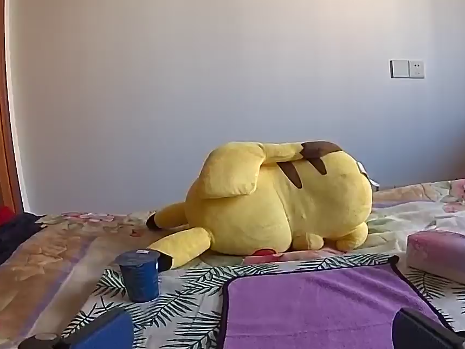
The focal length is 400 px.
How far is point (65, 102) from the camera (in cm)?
167.6
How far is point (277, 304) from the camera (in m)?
0.549
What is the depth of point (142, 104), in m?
1.706
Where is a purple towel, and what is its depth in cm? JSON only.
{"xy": [316, 320], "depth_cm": 50.1}
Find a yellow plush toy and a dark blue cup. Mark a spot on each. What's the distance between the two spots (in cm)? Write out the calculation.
Yellow plush toy: at (278, 200), depth ≈ 78.7 cm
Dark blue cup: at (139, 276), depth ≈ 56.4 cm
Difference in the image plane ≈ 24.0 cm
Depth difference = 78.7 − 56.4 = 22.3 cm
Total distance = √(difference in the image plane² + depth difference²) = √(24.0² + 22.3²) = 32.8 cm
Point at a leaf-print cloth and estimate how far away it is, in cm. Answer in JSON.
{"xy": [174, 330], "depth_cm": 50.3}
